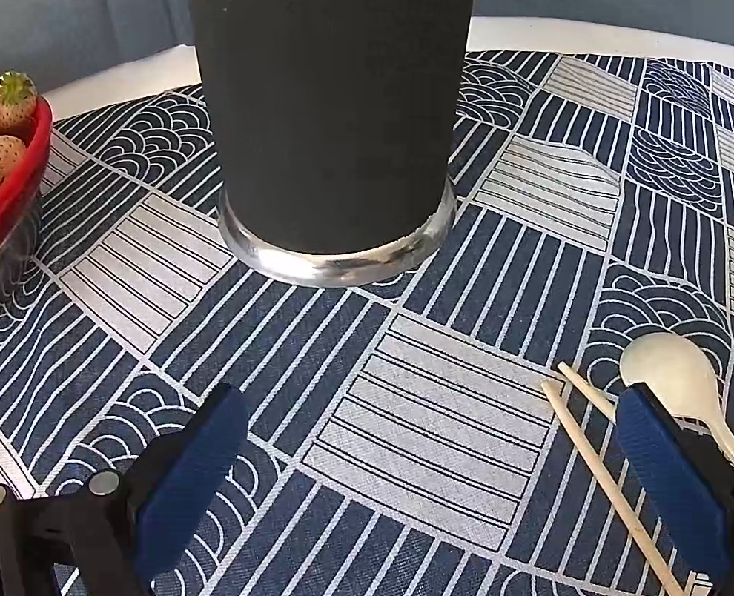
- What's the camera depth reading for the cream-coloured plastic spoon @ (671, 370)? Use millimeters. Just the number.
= 147
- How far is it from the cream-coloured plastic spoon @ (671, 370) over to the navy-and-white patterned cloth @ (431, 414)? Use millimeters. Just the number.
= 96
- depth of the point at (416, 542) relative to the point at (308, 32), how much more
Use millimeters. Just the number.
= 20
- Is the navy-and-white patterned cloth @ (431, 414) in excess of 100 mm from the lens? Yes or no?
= Yes.
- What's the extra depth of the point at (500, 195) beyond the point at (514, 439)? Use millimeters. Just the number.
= 71
